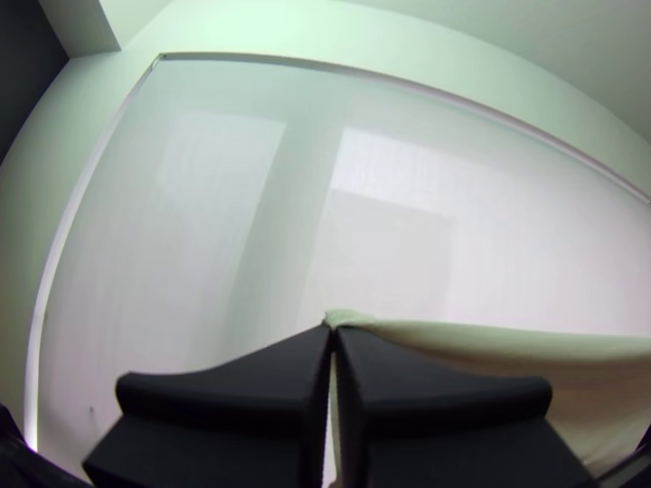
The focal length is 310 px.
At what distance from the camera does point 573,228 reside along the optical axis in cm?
65.4

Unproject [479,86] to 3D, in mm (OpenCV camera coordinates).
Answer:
(472, -490, 789)

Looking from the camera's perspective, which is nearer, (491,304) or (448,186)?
(491,304)

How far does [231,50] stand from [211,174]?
458mm

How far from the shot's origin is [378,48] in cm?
80.8

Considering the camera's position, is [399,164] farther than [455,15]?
No

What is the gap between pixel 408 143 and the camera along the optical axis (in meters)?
0.694

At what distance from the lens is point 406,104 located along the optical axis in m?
0.738

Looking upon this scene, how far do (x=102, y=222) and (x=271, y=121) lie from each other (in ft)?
1.536

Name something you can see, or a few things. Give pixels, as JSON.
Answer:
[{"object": "t-shirt", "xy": [498, 351]}]

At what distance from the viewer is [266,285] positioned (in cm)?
57.1

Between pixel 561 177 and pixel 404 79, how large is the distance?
0.538 m

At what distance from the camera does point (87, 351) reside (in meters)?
0.496

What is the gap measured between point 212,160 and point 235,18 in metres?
0.636

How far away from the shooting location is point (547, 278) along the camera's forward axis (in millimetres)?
603

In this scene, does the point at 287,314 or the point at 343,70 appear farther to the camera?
the point at 343,70

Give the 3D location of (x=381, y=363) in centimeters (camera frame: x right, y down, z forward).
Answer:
(1.2, 2.6, 6.5)

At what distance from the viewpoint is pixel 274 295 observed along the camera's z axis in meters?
0.565
